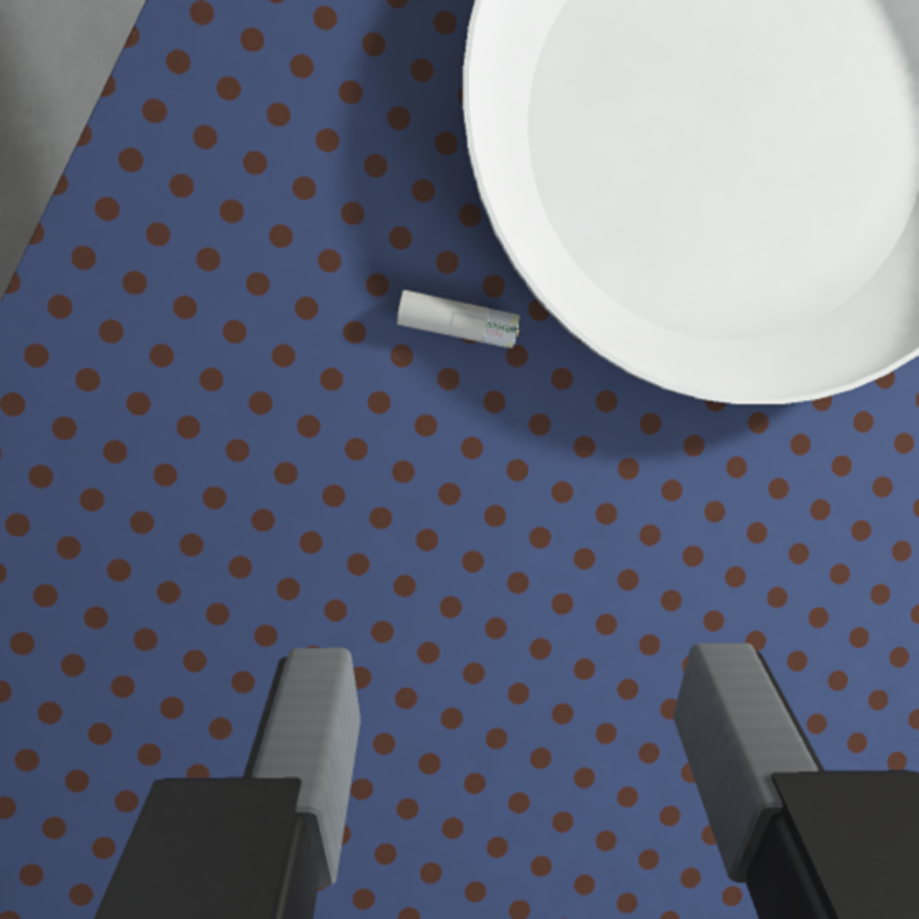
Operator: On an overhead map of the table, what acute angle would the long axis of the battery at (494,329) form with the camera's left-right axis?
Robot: 11 degrees
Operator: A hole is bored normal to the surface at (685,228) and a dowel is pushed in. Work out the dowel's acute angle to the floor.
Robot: 90 degrees
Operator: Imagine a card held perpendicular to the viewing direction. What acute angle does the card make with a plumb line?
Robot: 85 degrees
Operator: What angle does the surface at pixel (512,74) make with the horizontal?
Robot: 26 degrees
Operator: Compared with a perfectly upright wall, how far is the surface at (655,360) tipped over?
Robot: 55 degrees
